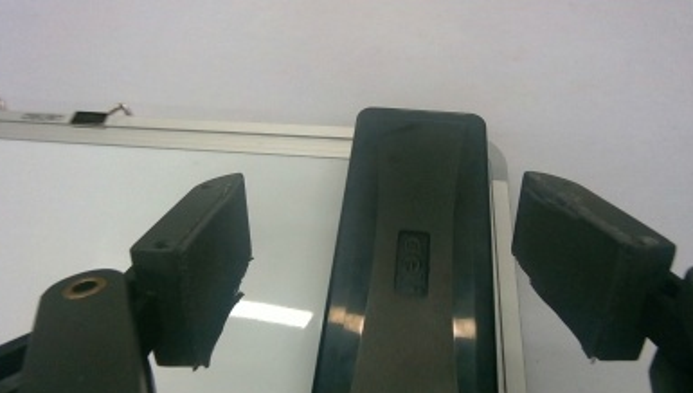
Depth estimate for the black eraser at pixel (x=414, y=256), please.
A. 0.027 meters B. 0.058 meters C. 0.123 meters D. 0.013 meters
C. 0.123 meters

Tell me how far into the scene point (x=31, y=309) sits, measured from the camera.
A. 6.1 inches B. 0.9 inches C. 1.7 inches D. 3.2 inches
A. 6.1 inches

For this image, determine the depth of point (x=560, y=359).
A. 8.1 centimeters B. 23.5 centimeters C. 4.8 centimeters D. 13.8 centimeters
D. 13.8 centimeters

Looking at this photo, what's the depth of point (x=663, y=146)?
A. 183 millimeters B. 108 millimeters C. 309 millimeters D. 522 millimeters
A. 183 millimeters

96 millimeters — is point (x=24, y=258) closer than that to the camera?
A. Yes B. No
B. No

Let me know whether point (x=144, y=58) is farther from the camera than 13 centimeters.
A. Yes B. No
A. Yes

